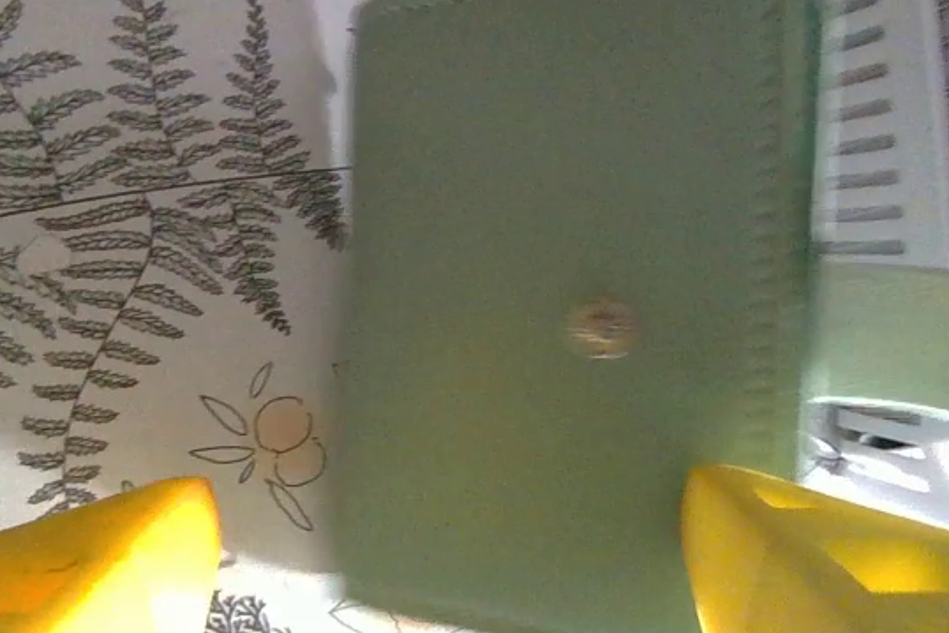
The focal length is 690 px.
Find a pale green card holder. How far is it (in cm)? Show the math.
Location: (581, 134)
Edge pixels: (351, 292), (805, 314)
Apparent size = √((805 − 351)² + (314 − 292)²) = 455 px
Actual size ≈ 6.8 cm
Distance from the camera = focal length × actual size ÷ apparent size = 690 × 6.8 ÷ 455 = 10.3 cm
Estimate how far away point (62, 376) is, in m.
0.106
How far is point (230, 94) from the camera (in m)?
0.120
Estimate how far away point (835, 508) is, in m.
0.076
